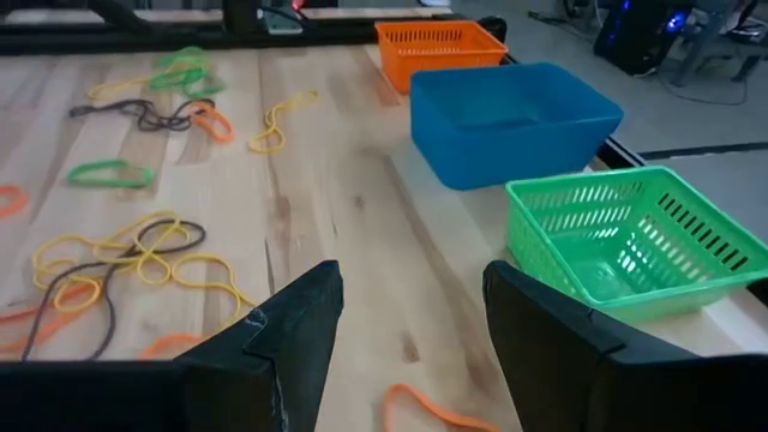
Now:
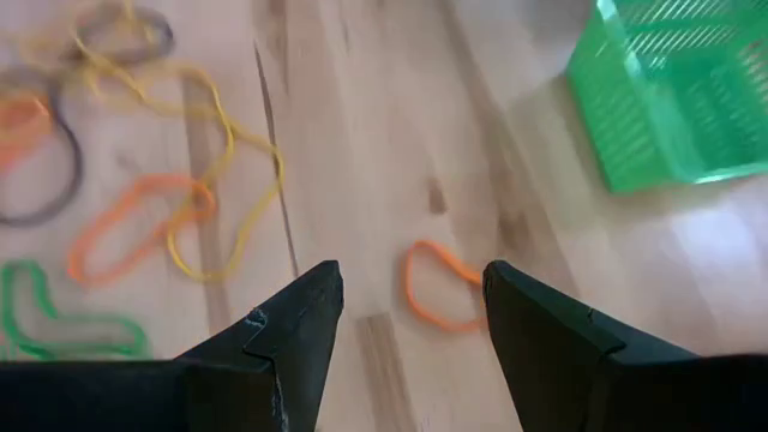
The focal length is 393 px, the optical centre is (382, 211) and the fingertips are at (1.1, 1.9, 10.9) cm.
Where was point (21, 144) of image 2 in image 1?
[73, 312]
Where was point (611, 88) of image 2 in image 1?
[534, 249]
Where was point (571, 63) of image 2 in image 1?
[507, 239]
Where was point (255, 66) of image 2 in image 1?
[264, 253]
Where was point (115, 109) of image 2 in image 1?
[151, 286]
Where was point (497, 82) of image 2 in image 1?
[453, 256]
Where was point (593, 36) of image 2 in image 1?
[514, 217]
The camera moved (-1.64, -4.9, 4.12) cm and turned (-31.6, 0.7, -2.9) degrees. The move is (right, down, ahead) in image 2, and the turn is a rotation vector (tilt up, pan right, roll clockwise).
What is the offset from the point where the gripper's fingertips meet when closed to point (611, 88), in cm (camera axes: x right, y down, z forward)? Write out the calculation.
Match in image 1: (534, 249)
Lens distortion: small
With the camera's turn undone = (534, 249) rotated by (31.6, -0.7, 2.9) degrees = (547, 28)
Shift in x = 547 - 611 = -64 px
Pixels from centre = 547 - 382 = 165 px
Depth = (focal length · move right - pixels from centre · move ahead) / shift = (393 · (-1.64) - 165 · 4.12) / (-64) = (-644.52 - 679.8) / (-64) = -1324.32 / (-64) = 20.7 cm
Right of the camera ≈ 12.3 cm
Down from the camera ≈ -6.6 cm
From the fingertips = (right, down, depth) - fingertips = (12.3, -6.6, 20.7) - (1.1, 1.9, 10.9) = (11.2, -8.5, 9.8) cm
Is that point where the fingertips would close? no
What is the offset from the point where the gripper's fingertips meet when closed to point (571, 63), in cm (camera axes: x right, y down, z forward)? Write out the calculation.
Match in image 1: (507, 239)
Lens distortion: small
With the camera's turn undone = (507, 239) rotated by (31.6, -0.7, 2.9) degrees = (520, 14)
Shift in x = 520 - 571 = -51 px
Pixels from centre = 520 - 382 = 138 px
Depth = (focal length · move right - pixels from centre · move ahead) / shift = (393 · (-1.64) - 138 · 4.12) / (-51) = (-644.52 - 568.56) / (-51) = -1213.08 / (-51) = 23.8 cm
Right of the camera ≈ 11.6 cm
Down from the camera ≈ -9.1 cm
From the fingertips = (right, down, depth) - fingertips = (11.6, -9.1, 23.8) - (1.1, 1.9, 10.9) = (10.5, -11.0, 12.9) cm
Is that point where the fingertips would close? no
